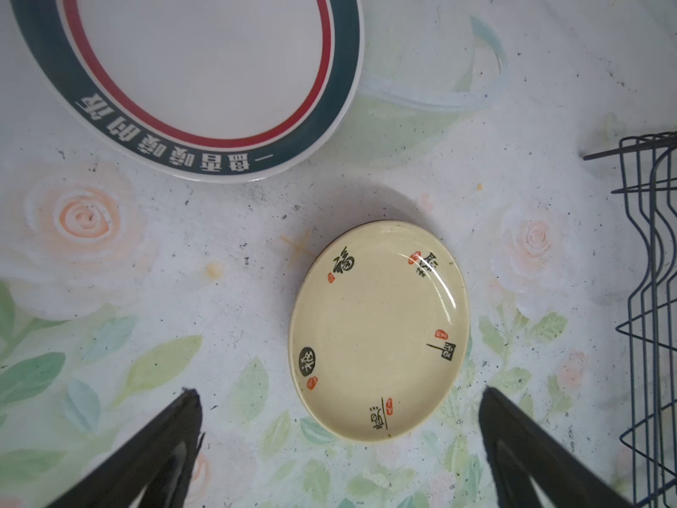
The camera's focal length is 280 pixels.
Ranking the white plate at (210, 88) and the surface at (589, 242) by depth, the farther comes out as the surface at (589, 242).
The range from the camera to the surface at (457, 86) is 25.1 cm.
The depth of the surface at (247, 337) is 21.9 cm.
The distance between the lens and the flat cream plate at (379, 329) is 22.7 cm.
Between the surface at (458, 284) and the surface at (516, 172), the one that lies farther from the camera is the surface at (516, 172).
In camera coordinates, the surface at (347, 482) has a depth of 25.4 cm.
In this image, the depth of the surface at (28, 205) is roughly 17.5 cm.
